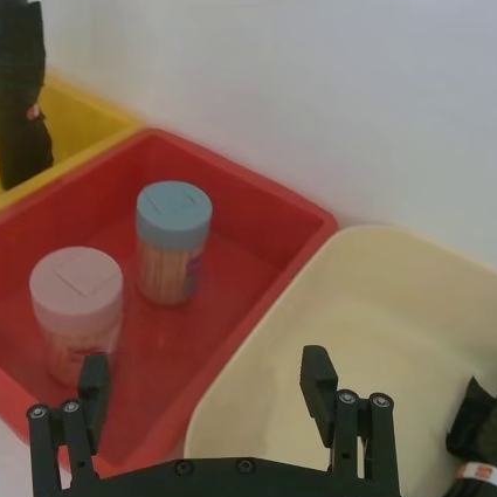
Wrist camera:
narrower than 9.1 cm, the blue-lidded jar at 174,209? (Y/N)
Y

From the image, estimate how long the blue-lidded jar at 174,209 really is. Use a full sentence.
The overall length of the blue-lidded jar at 174,209 works out to 8.9 cm.

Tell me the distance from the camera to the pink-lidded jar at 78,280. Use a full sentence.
The range from the camera to the pink-lidded jar at 78,280 is 24.9 cm.

